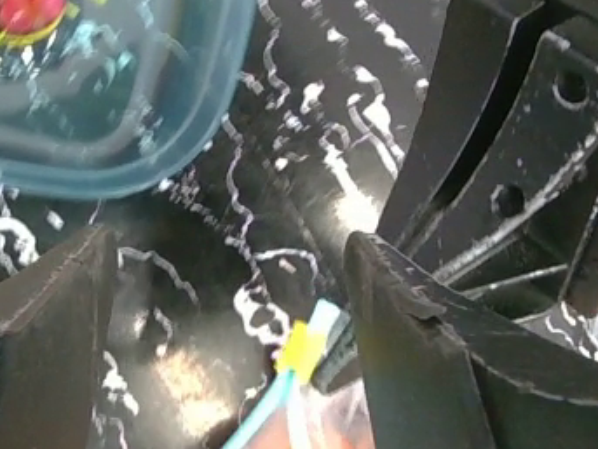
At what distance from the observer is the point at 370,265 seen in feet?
0.426

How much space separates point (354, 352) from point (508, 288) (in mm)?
54

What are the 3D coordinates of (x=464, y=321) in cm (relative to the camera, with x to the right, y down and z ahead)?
(2.3, 1.4, 10.1)

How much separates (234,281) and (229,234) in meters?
0.028

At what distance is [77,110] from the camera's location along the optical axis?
1.292ft

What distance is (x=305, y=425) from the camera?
182 mm

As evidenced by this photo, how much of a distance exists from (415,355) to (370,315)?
3.1 cm

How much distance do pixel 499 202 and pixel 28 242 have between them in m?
0.283

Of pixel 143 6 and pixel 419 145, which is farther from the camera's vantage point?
pixel 143 6

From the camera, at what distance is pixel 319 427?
19.4cm

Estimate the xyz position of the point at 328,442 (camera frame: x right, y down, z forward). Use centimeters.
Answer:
(0.8, 6.1, 19.8)

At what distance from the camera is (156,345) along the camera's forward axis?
388mm

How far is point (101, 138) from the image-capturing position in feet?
1.301

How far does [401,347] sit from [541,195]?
7.8 centimetres

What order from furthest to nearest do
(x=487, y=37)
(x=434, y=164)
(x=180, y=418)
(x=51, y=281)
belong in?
(x=180, y=418) > (x=434, y=164) > (x=487, y=37) > (x=51, y=281)

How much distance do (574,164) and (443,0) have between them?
38.1 cm

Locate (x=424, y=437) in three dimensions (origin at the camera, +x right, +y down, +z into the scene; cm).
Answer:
(1.6, 2.8, 9.3)

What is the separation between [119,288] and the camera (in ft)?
1.266

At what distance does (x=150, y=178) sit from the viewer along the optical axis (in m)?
0.321

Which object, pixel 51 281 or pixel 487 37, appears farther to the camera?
pixel 487 37

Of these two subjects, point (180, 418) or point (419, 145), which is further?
point (180, 418)

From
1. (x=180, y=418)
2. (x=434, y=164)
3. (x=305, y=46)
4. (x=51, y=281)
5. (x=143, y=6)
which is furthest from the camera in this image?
(x=305, y=46)

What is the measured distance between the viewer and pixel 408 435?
100mm
